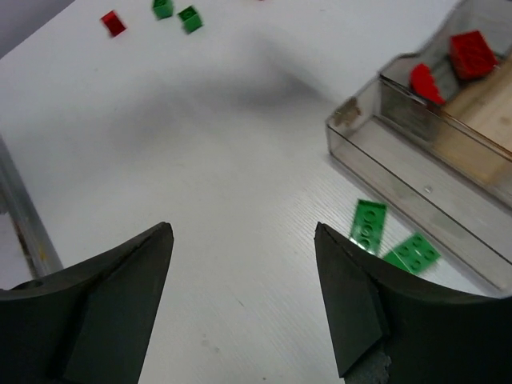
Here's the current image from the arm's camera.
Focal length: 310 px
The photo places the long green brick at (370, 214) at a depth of 33.7 centimeters.
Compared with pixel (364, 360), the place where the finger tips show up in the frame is higher.
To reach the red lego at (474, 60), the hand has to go right.
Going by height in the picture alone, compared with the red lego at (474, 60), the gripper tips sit lower.
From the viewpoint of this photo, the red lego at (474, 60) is 35.4 centimeters away.
